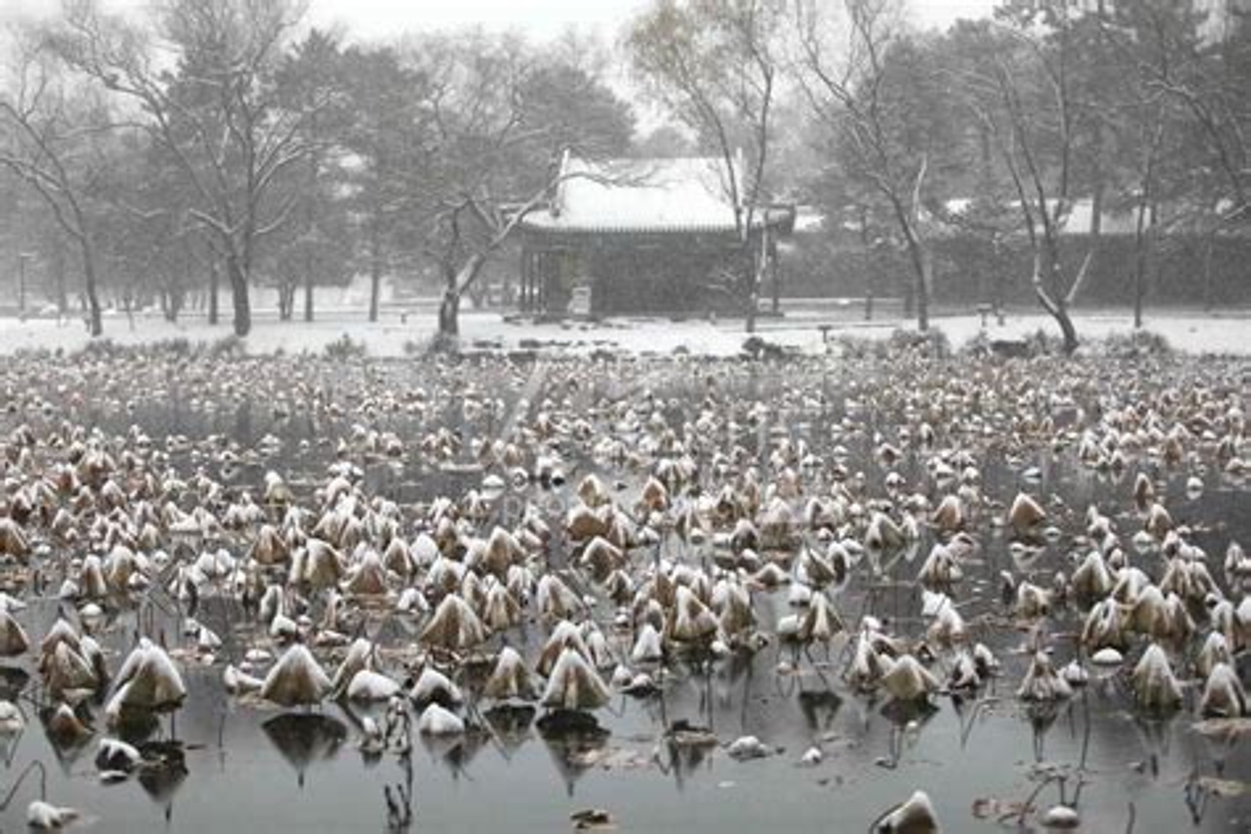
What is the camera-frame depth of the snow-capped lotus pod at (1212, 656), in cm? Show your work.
Edges: (1209, 632), (1209, 673)
Actual size across the line of sight ≈ 22.1 cm
Size in pixels = 673 - 632 = 41 px
Focal length ≈ 1480 px
Depth = focal length * actual size / size in pixels = 1480 * 22.1 / 41 = 797.8 cm
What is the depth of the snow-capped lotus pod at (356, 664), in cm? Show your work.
Edges: (368, 639), (339, 691)
Actual size across the line of sight ≈ 32.5 cm
Size in pixels = sqrt((368 - 339)^2 + (691 - 639)^2) = 60 px
Depth = focal length * actual size / size in pixels = 1480 * 32.5 / 60 = 801.7 cm
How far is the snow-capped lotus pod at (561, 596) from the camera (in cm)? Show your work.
Edges: (533, 600), (581, 600)
Actual size across the line of sight ≈ 30.0 cm
Size in pixels = 581 - 533 = 48 px
Depth = focal length * actual size / size in pixels = 1480 * 30.0 / 48 = 925.0 cm
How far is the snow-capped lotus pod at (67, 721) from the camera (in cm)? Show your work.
Edges: (59, 703), (89, 737)
Actual size across the line of sight ≈ 23.2 cm
Size in pixels = sqrt((89 - 59)^2 + (737 - 703)^2) = 45 px
Depth = focal length * actual size / size in pixels = 1480 * 23.2 / 45 = 763.0 cm
